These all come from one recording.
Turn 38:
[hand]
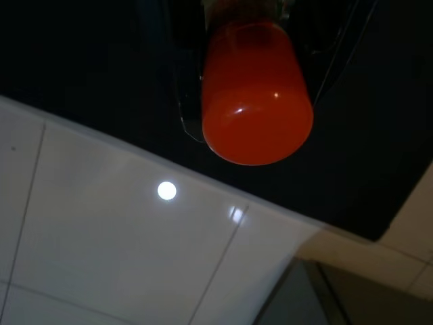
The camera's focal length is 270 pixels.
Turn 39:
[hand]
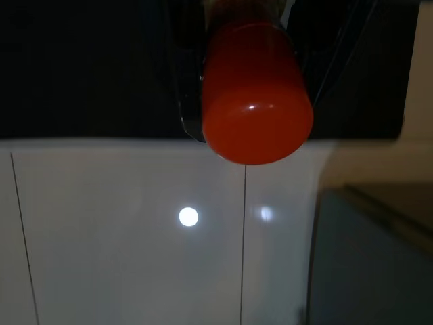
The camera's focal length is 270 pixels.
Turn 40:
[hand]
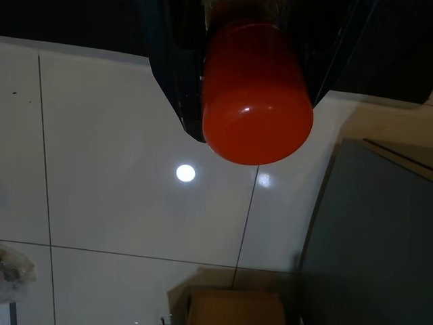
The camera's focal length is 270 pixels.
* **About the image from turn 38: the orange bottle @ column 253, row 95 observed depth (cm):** 6.1
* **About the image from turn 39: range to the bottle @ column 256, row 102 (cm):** 6.0
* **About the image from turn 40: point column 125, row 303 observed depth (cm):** 88.6
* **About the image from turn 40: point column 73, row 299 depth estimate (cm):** 87.1
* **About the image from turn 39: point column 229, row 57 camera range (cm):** 6.6
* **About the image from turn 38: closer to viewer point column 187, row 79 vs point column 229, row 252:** point column 187, row 79
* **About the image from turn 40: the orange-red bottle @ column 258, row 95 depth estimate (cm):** 6.1
